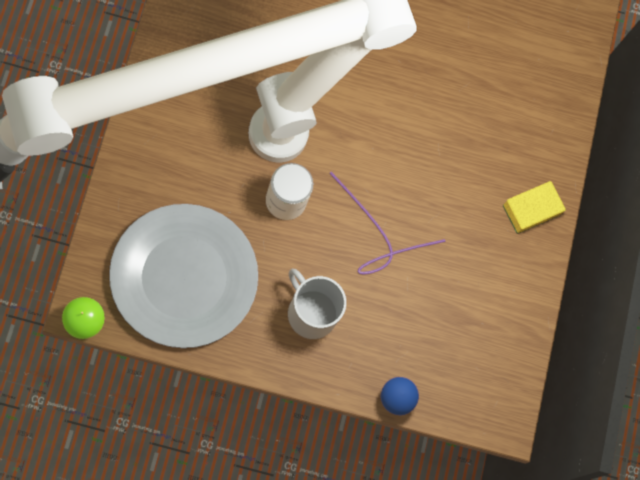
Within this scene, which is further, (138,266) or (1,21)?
(1,21)

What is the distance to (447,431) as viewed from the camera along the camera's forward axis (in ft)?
7.660

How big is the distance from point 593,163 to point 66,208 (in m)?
1.204

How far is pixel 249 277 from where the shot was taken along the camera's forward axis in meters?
2.345

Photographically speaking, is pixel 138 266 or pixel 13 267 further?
pixel 13 267

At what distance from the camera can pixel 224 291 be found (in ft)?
7.694

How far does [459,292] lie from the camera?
7.892ft

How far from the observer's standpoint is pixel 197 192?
2391 millimetres

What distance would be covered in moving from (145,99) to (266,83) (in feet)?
1.214

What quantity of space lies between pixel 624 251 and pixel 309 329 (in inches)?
23.59

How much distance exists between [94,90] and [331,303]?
0.652 metres

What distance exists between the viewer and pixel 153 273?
92.03 inches

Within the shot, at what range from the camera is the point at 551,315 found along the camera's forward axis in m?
2.416

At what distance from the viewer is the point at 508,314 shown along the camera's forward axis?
2406 mm

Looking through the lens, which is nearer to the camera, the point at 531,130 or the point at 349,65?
the point at 349,65

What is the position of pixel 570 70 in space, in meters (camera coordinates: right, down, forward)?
(0.483, -0.327, 2.553)

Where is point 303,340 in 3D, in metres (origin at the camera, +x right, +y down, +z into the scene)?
(-0.029, 0.178, 2.345)

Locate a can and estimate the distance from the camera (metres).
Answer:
(289, 191), 2.299 metres
